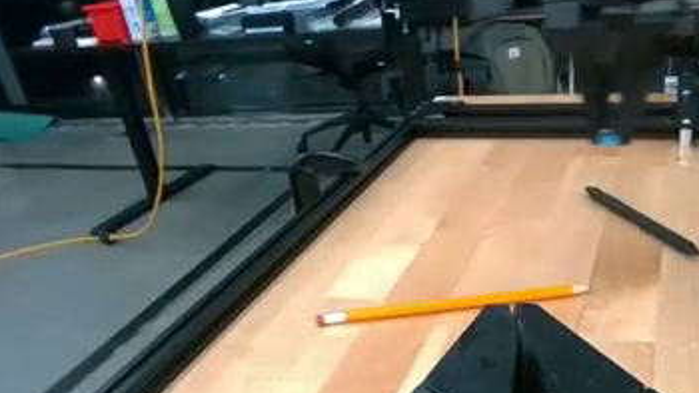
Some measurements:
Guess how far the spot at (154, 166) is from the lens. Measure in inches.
approximately 121.4 inches
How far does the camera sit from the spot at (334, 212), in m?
approximately 0.621 metres
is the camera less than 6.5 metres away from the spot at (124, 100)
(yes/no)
yes
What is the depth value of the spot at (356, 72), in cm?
approximately 321.3 centimetres
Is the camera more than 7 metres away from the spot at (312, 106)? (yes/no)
no
